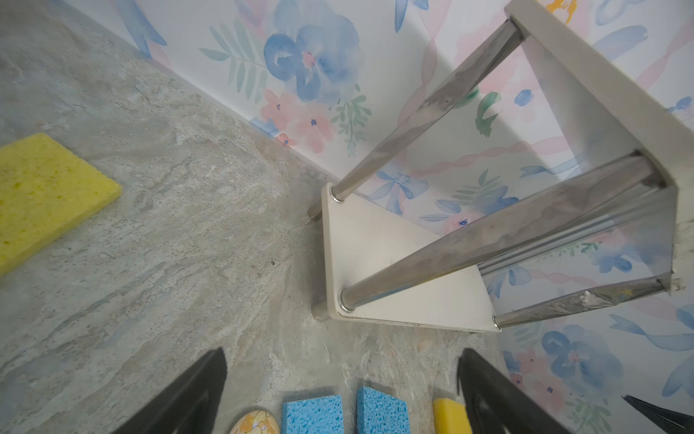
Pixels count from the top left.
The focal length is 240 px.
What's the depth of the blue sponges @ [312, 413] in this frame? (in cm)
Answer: 27.0
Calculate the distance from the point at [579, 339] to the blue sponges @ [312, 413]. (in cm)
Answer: 73.5
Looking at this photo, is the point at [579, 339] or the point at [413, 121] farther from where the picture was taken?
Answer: point at [579, 339]
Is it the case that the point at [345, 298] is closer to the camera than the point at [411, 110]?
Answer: yep
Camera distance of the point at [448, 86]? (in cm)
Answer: 25.6
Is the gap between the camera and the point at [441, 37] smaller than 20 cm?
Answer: nope
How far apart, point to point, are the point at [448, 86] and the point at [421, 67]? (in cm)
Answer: 17.5
